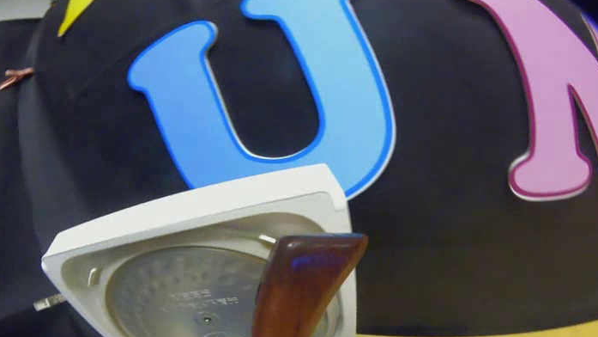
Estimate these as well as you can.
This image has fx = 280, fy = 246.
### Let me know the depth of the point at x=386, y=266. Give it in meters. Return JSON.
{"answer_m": 0.322}

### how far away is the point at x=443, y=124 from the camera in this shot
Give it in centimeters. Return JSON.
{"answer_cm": 23.5}

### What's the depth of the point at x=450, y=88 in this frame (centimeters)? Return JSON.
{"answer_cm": 22.1}

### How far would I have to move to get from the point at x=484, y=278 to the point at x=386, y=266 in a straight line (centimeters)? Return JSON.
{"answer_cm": 14.5}

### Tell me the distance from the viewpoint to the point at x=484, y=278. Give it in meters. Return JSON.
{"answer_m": 0.279}

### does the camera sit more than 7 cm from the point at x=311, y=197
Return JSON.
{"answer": true}

